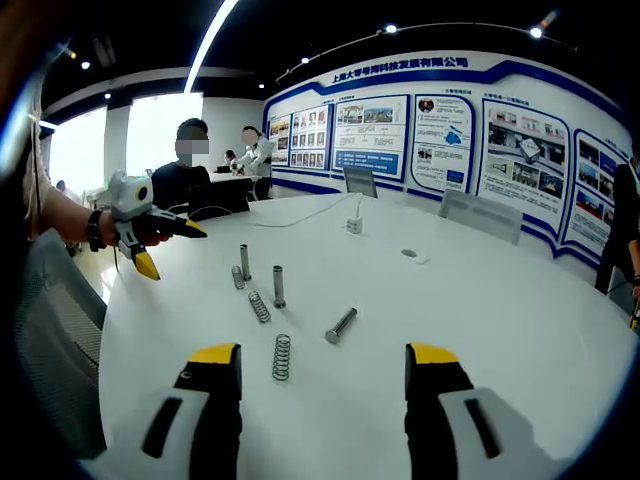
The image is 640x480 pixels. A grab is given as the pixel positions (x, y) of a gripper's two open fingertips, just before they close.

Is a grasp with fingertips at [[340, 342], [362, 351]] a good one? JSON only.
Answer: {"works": false, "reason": "misses"}

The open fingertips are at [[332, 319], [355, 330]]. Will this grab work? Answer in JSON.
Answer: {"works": true}

